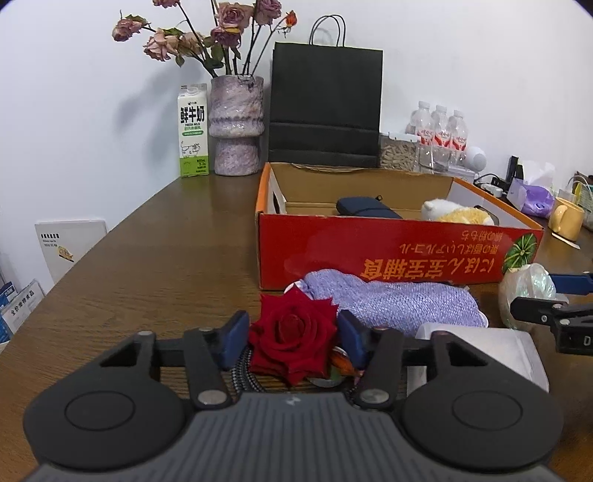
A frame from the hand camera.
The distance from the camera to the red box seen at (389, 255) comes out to 0.226 metres.
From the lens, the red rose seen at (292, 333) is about 0.146 metres away.
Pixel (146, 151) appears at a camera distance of 0.695 metres.
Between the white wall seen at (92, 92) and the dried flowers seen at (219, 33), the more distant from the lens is the white wall.
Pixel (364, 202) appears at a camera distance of 0.379 metres.
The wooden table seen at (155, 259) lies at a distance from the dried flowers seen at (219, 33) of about 0.442 metres.
